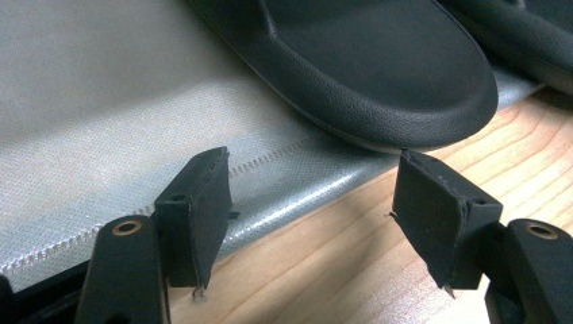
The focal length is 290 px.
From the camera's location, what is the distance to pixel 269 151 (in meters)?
0.121

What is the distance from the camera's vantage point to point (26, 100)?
12.6cm

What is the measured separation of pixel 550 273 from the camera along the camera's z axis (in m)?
0.052

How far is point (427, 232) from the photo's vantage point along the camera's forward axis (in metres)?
0.080

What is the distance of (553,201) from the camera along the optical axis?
0.410ft

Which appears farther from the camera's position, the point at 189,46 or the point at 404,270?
the point at 189,46

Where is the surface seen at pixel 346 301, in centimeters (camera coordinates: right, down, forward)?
(2.0, 4.6, 9.7)

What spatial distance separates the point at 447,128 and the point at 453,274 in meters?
0.049

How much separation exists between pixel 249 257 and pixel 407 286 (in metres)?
0.056

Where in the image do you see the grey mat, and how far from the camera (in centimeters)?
(102,101), 12.9 centimeters

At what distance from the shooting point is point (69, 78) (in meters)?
0.135

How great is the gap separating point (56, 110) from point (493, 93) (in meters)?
0.178

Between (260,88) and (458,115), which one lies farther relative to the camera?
(260,88)

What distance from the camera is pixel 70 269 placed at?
92 mm

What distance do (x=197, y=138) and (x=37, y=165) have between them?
0.197 feet

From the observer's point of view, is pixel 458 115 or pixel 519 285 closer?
pixel 519 285

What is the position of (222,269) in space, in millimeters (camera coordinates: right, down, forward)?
(-22, 36, 99)

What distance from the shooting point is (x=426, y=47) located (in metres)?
0.117
